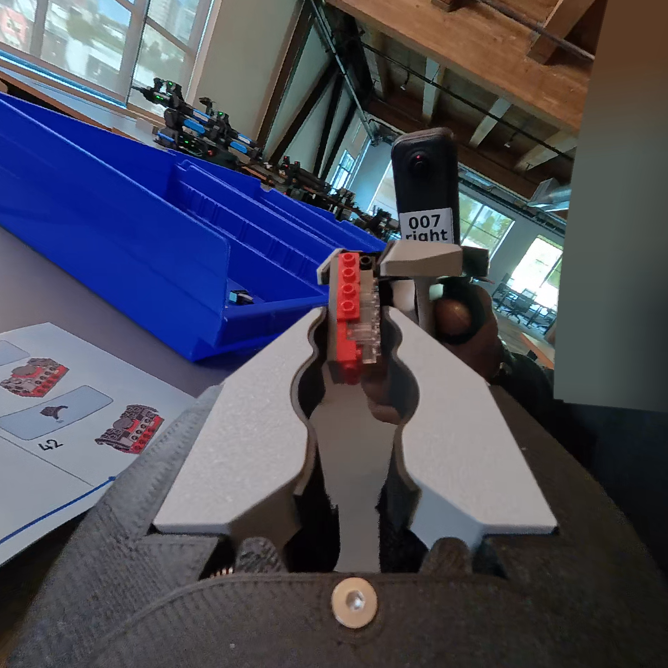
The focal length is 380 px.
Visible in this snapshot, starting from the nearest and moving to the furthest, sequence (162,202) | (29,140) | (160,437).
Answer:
(160,437) → (162,202) → (29,140)

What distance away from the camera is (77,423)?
0.205m

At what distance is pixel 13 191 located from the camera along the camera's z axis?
341mm

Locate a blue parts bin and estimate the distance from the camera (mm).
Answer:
(124, 216), 289 mm

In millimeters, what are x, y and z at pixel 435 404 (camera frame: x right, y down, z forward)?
(24, 17, 86)

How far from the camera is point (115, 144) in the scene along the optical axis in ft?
1.467

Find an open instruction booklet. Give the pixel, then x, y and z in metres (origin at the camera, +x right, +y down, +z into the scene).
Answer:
(3, 435), at (-0.146, 0.046, 0.174)

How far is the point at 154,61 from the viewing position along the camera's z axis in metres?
3.526

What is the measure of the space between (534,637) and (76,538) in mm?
71

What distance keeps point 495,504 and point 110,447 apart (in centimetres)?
19.9

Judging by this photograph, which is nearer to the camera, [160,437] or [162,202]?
[160,437]

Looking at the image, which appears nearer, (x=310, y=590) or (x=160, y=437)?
(x=310, y=590)

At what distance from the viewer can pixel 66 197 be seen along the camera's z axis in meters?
0.313

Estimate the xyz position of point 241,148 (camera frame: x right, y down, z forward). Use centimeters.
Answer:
(-61.6, -125.9, 267.6)

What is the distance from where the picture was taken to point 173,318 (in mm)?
292

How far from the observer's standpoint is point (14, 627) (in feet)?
0.411

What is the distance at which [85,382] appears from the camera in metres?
0.235

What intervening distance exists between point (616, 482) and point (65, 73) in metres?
3.859

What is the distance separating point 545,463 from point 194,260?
0.252m
